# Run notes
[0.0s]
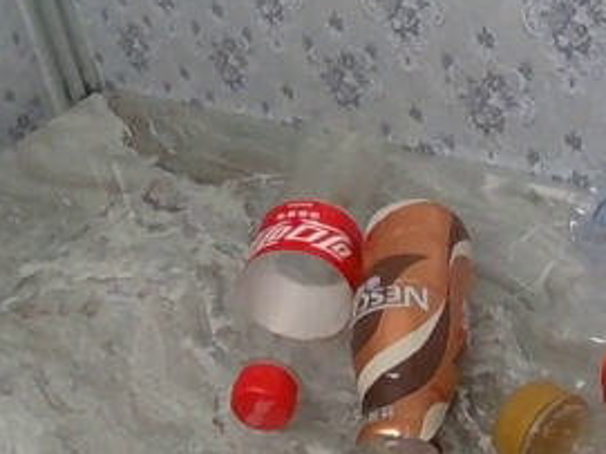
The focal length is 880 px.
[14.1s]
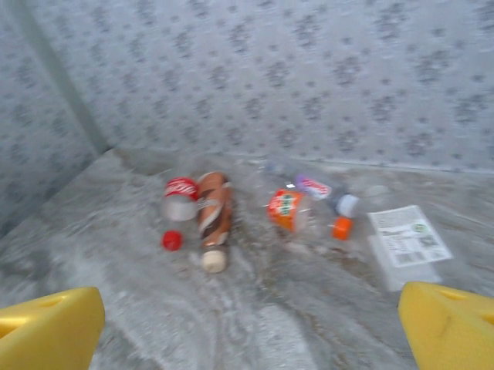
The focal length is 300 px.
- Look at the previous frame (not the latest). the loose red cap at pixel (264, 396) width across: 3.1 centimetres
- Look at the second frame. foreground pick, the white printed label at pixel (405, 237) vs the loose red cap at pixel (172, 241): the white printed label
